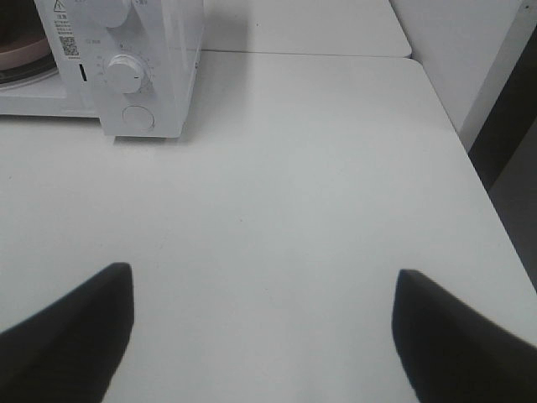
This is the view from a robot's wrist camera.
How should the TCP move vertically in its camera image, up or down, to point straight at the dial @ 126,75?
up
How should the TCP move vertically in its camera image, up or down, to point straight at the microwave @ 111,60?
up
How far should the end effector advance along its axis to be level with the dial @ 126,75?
0.351 metres
